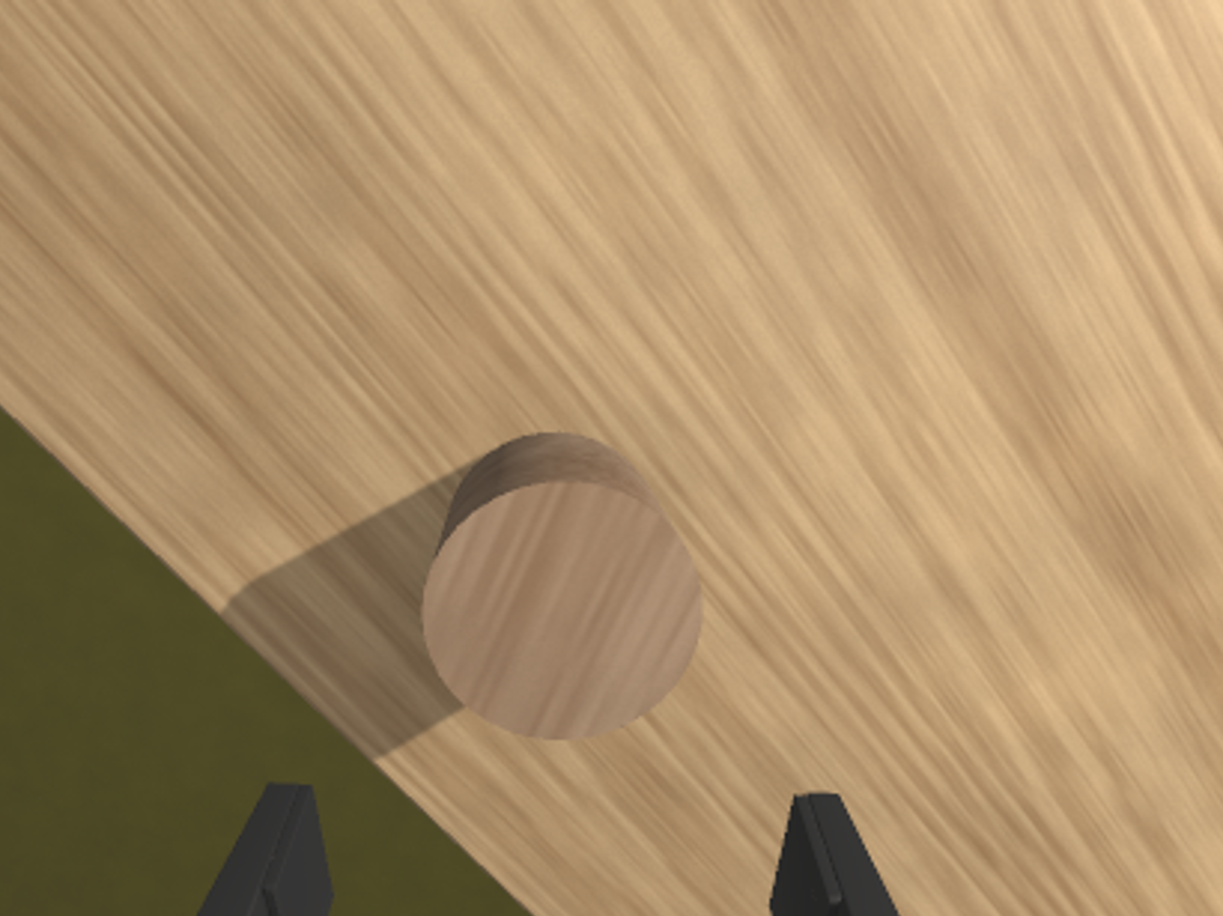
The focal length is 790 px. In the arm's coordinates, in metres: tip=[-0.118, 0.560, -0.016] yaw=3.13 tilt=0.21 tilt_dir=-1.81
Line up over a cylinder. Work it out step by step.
Cylinder: pixel (559, 592)
Going straight down, the gripper lands at: (542, 679)
Error right in the image ≈ 0.004 m
Error up in the image ≈ 0.019 m
Image right, in the arm's axes = (cos(yaw), sin(yaw)) = (cos(3.13), sin(3.13)) = (-1.000, 0.012)
Image up, in the arm's axes = (-sin(yaw), cos(yaw)) = (-0.012, -1.000)
Move = error right · image right + error up · image up = 0.004 · (-1.000, 0.012) + 0.019 · (-0.012, -1.000) = (-0.004, -0.019) m
New position = tip + move = (-0.118, 0.560) + (-0.004, -0.019) = (-0.122, 0.541) m
Length of the move = √((-0.004)² + (-0.019)²) = 0.019 m
Lined up before moving (within 0.02 m)? 0.019 < 0.02, so yes
